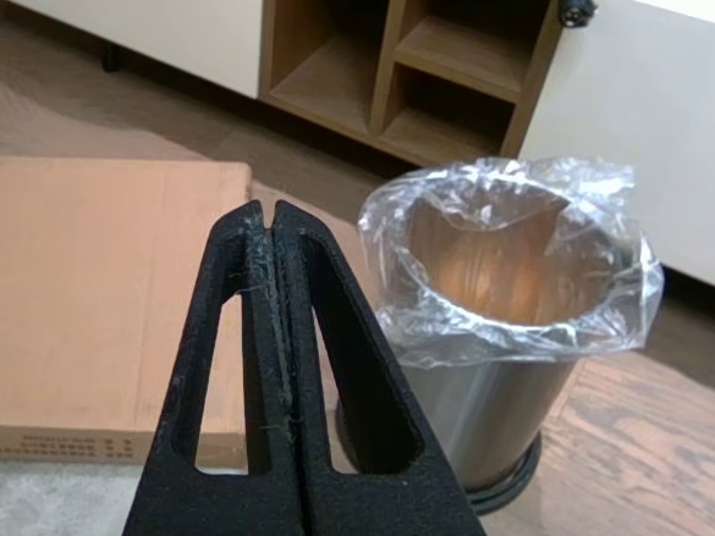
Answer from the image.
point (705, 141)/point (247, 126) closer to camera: point (705, 141)
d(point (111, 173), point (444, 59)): 19 inches
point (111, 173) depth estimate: 43 inches
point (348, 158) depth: 52 inches
